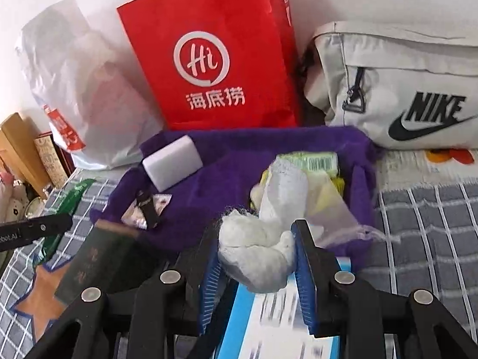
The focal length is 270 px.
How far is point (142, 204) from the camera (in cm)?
36.2
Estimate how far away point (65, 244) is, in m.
0.340
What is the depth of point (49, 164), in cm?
74.4
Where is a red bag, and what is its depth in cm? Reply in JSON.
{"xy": [212, 39], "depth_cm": 32.3}
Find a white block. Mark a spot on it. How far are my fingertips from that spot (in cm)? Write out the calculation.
Where the fingertips would meet: pixel (259, 232), depth ≈ 12.9 cm
White block: pixel (177, 160), depth ≈ 37.8 cm
Forward = object depth - fingertip depth = 37.8 - 12.9 = 24.9 cm
Right of the fingertips ≈ -12.0 cm
Down from the fingertips ≈ -3.5 cm
Distance = √(forward² + right² + down²) = √(24.9² + (-12.0)² + (-3.5)²) = 27.9 cm
